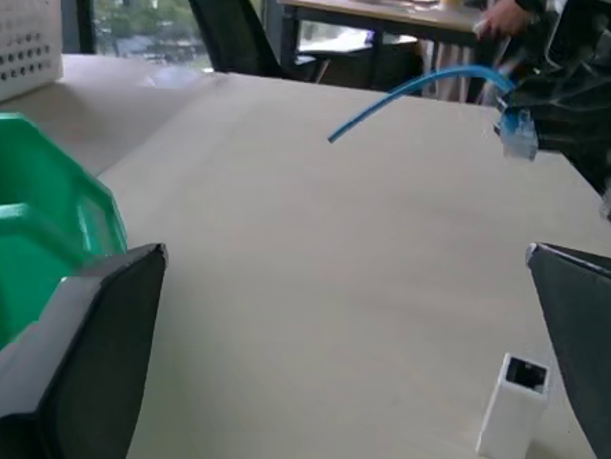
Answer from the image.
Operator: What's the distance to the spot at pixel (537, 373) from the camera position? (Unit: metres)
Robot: around 0.203 m
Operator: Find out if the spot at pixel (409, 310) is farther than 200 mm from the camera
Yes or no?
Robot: yes
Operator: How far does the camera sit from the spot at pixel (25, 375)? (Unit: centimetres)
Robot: around 6.2 cm
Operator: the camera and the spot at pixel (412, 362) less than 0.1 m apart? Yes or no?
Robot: no
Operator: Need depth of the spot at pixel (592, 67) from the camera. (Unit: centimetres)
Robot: around 24.3 cm
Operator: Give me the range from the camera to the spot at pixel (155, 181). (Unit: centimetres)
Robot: around 40.5 cm
